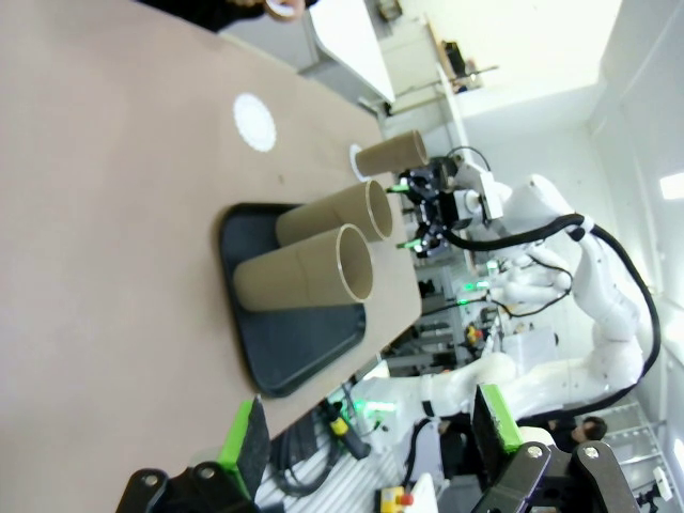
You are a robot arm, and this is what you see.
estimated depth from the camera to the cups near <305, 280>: 0.406 metres
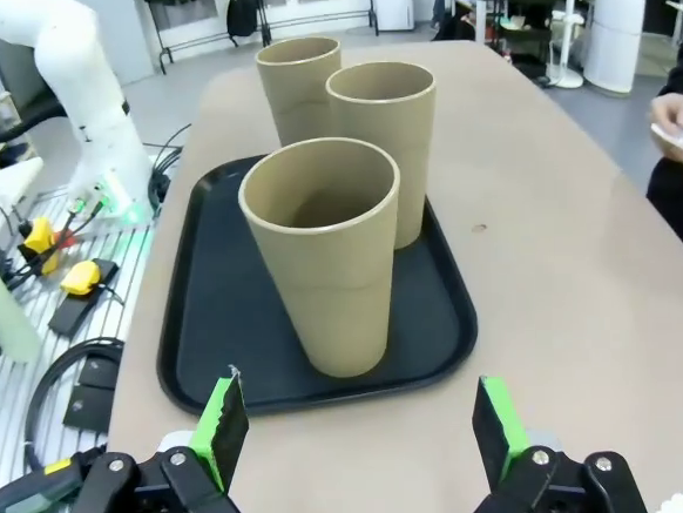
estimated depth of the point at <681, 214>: 0.481 metres
